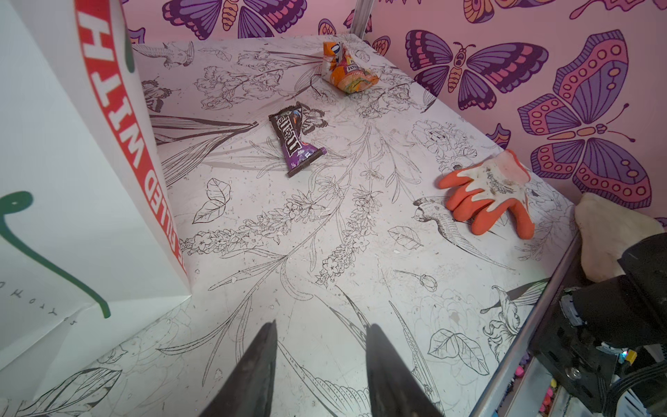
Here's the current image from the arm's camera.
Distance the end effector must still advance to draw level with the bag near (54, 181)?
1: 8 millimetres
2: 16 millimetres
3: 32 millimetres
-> 3
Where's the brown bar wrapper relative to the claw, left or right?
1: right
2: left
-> 2
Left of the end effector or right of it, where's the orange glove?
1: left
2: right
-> 2
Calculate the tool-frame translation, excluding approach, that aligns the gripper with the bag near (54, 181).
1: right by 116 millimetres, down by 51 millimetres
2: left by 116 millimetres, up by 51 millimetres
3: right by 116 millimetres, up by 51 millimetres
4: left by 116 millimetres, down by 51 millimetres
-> 2
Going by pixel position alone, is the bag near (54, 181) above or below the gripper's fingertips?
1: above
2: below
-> 1
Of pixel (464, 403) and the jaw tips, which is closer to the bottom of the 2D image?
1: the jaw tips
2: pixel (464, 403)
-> 2
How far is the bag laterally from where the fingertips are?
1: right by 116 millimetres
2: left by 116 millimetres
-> 2
